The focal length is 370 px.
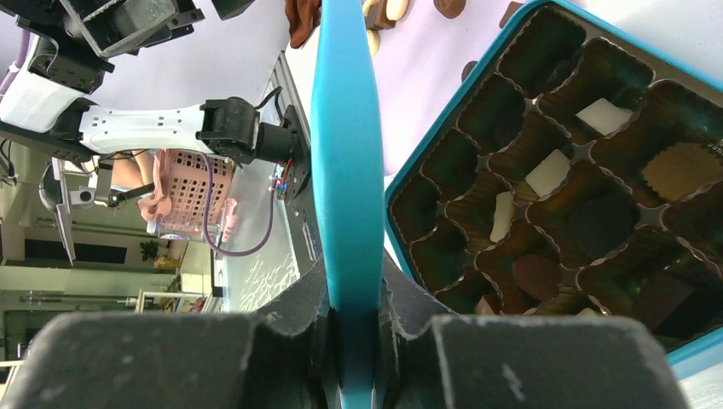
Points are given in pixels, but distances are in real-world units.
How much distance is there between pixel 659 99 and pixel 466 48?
18.5cm

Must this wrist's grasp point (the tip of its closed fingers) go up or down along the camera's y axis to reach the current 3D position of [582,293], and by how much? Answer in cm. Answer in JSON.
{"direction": "down", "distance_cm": 2.6}

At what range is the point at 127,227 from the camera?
5518 millimetres

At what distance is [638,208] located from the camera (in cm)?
16.3

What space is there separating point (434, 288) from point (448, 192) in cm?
7.0

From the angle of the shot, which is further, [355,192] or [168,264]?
[168,264]

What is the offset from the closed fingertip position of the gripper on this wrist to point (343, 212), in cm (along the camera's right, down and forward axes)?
(-0.1, -1.6, -8.3)

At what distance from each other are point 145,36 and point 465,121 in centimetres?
22.7

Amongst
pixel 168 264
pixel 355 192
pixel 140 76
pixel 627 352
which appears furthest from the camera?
pixel 168 264

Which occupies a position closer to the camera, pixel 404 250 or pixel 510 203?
pixel 510 203

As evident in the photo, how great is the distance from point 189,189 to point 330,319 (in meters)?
1.000

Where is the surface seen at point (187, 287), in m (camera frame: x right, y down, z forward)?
(-2.234, 1.064, 4.773)

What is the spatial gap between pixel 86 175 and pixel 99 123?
1.475ft

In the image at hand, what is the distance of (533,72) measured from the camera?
23.8 cm

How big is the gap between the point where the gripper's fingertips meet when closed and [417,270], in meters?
0.135

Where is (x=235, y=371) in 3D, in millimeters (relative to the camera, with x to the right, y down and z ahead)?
(-11, 15, 33)

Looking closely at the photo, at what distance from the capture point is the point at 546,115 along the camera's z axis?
209mm

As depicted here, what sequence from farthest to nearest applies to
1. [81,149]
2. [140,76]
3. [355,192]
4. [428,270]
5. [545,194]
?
[140,76] → [81,149] → [428,270] → [545,194] → [355,192]

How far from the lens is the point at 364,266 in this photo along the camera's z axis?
0.073 metres

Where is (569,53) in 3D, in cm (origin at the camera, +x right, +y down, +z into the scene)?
(13.1, -9.5, 22.7)

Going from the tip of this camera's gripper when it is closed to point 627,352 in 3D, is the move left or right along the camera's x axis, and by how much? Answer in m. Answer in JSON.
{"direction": "right", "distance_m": 0.025}

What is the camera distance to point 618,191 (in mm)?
196

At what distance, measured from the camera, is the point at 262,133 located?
58.8 cm

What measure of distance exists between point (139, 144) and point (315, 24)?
357 mm

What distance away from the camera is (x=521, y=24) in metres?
0.219

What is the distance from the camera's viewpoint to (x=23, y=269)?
15.930ft

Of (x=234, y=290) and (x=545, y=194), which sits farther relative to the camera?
(x=234, y=290)
